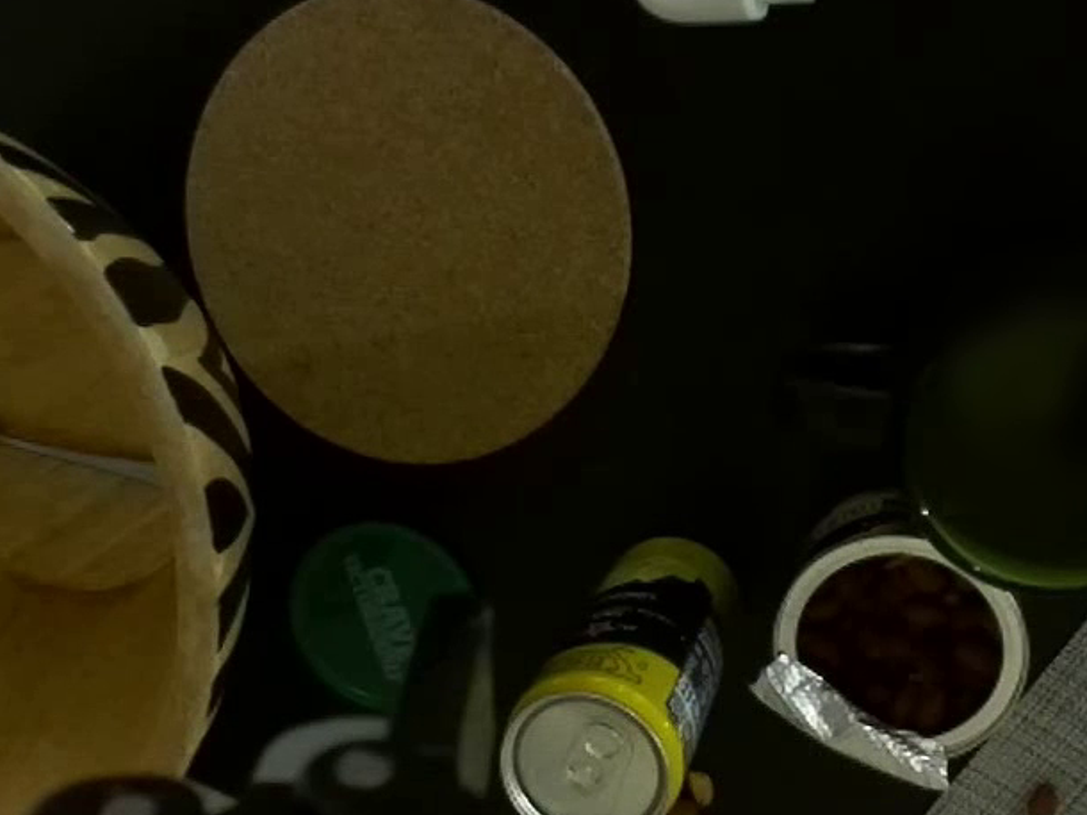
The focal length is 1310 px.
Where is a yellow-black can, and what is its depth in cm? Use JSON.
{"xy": [601, 737], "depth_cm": 39.4}
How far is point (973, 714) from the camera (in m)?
0.46
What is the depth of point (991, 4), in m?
0.44
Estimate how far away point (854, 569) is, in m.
0.46
